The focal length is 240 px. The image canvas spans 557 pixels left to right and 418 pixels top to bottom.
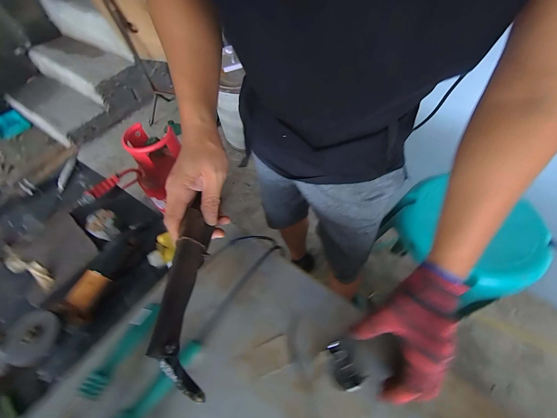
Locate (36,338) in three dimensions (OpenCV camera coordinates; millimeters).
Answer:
(-464, 247, 463)

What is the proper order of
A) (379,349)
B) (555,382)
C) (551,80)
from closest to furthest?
(551,80), (379,349), (555,382)

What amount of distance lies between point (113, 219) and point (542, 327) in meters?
1.59

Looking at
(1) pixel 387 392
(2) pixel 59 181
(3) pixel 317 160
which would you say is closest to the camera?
(1) pixel 387 392

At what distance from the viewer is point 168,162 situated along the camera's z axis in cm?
106.6

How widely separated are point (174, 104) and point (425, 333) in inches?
92.69

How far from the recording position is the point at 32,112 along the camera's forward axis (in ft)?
6.62

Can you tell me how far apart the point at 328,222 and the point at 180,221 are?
37.9 centimetres

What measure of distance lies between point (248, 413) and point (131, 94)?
2380mm

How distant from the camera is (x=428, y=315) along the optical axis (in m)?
0.28

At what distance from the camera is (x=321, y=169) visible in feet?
1.56

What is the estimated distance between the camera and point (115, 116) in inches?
76.65

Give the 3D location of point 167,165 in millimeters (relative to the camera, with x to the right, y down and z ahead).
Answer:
(-490, -193, 1067)

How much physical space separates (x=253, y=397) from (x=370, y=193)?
1.346ft

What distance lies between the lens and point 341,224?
22.39 inches

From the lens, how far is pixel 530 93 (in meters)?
0.24

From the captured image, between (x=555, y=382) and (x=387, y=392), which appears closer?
(x=387, y=392)

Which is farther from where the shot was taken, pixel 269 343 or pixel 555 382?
pixel 555 382

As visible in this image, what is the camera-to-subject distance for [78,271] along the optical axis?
0.63 m

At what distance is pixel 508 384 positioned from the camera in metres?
0.87

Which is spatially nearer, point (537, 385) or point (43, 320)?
point (43, 320)

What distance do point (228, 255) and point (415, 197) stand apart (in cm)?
44.8

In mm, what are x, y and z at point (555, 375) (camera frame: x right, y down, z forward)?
(1068, 644, 934)
